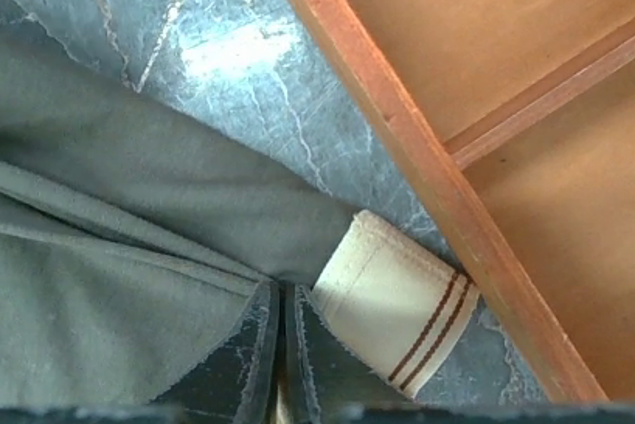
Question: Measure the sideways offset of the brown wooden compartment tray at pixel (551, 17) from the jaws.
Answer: Right by 6.6 cm.

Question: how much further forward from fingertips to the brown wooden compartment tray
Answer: 5.1 cm.

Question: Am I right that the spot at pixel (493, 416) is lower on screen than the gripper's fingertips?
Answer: Yes.

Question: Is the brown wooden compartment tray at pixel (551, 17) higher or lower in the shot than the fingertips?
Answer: Higher.

